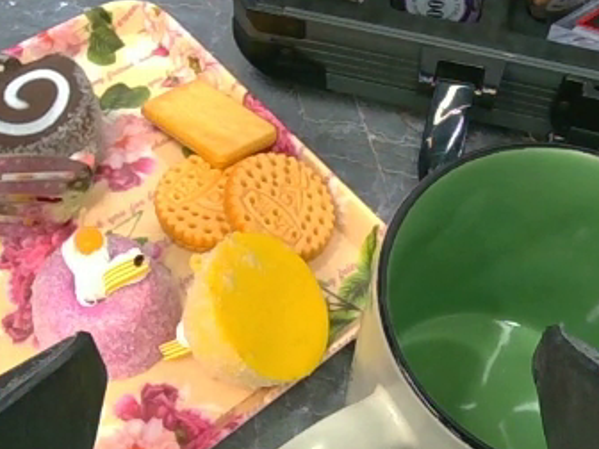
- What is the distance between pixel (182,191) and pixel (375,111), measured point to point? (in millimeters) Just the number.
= 106
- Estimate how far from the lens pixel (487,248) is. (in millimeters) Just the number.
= 260
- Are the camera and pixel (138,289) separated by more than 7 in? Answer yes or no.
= Yes.
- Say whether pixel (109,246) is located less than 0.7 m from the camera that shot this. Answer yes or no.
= Yes.
